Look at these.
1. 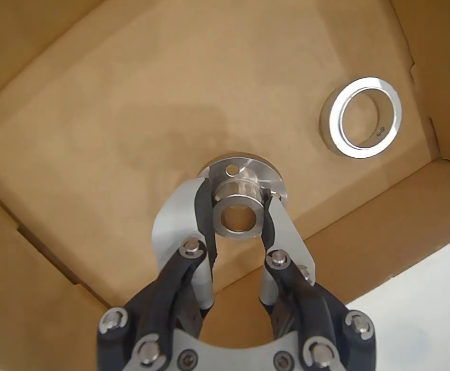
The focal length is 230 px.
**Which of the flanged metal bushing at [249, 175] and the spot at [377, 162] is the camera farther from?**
I think the spot at [377, 162].

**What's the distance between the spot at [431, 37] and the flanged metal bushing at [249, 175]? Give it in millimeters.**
Roughly 132 mm in a straight line.

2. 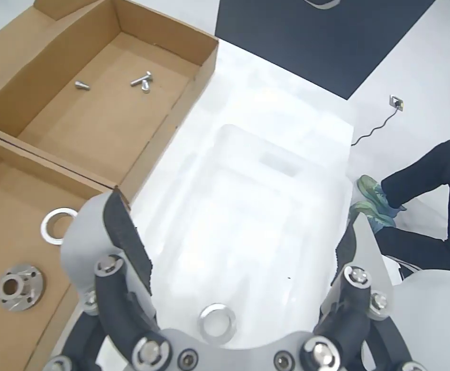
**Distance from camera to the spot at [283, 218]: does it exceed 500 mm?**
No

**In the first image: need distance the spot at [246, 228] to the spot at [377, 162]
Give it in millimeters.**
~111 mm

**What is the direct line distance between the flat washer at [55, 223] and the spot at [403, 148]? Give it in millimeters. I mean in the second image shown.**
Estimated: 1969 mm.

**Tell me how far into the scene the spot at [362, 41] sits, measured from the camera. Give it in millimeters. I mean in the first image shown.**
Close to 141 mm.

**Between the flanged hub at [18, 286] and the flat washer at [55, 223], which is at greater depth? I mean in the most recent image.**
I think the flat washer.

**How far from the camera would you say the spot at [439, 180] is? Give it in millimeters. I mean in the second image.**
Roughly 903 mm.

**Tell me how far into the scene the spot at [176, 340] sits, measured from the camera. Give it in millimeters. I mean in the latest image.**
It's roughly 60 mm from the lens.

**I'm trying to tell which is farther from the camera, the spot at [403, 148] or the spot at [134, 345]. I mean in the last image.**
Looks like the spot at [403, 148].

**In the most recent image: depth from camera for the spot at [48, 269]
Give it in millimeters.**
Around 281 mm.

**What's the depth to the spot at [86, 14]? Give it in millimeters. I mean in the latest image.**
It's roughly 386 mm from the lens.

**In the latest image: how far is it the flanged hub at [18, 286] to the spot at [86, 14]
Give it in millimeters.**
Best guess: 425 mm.

